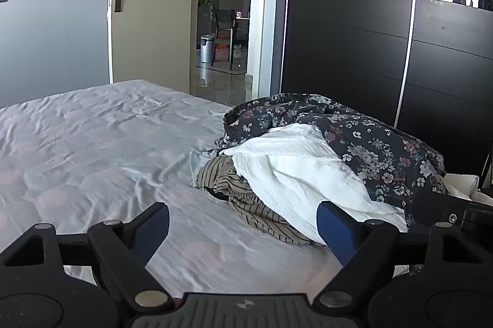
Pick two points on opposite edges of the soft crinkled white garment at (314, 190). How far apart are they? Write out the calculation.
Physical span ≈ 12.9 cm
Edge pixels: (286, 220), (342, 161)
Span in the image = sqrt((342 - 286)^2 + (220 - 161)^2) = 81 px
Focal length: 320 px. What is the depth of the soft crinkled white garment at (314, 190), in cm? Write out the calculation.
Distance from the camera = focal length * physical span / span in the image = 320 * 12.9 / 81 = 51.0 cm
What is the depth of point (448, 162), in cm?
141.6
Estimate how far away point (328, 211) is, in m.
0.133
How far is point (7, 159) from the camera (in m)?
0.671
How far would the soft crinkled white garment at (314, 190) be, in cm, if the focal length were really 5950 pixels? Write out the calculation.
Distance from the camera = focal length * physical span / span in the image = 5950 * 12.9 / 81 = 947.6 cm
